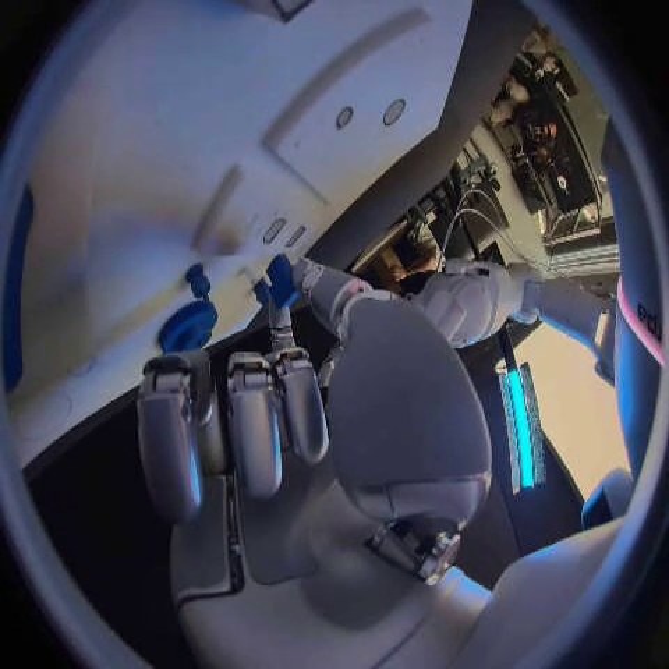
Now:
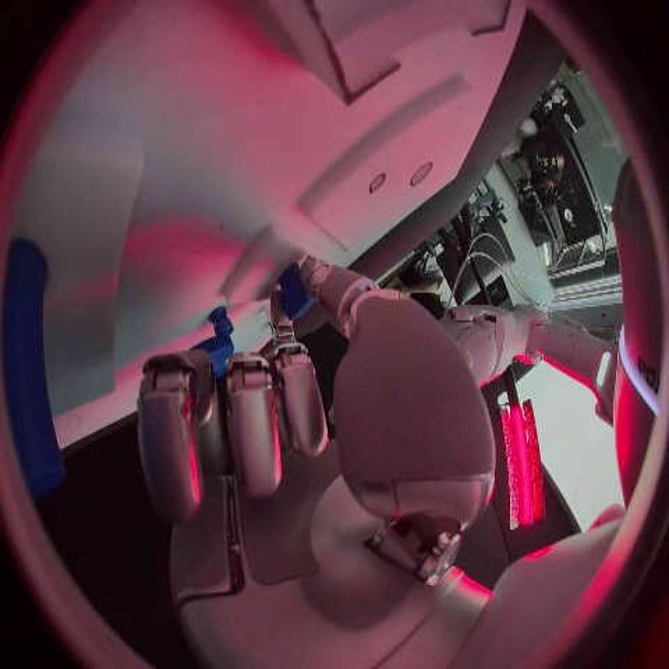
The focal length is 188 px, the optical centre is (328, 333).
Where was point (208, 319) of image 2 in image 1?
[184, 279]
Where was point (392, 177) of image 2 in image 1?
[360, 112]
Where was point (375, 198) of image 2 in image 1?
[346, 136]
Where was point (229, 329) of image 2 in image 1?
[207, 287]
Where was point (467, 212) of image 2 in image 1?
[457, 175]
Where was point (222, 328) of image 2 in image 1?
[199, 286]
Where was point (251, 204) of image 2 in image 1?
[213, 144]
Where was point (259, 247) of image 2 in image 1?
[227, 191]
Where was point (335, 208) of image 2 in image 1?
[302, 146]
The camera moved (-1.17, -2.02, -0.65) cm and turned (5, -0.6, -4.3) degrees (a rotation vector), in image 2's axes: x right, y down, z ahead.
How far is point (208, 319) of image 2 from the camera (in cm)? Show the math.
Match in image 1: (184, 279)
Lens distortion: too large to triangulate
Depth ≈ 12.1 cm
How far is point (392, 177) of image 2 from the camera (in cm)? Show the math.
Match in image 1: (360, 112)
Lens distortion: too large to triangulate
Depth ≈ 10.2 cm
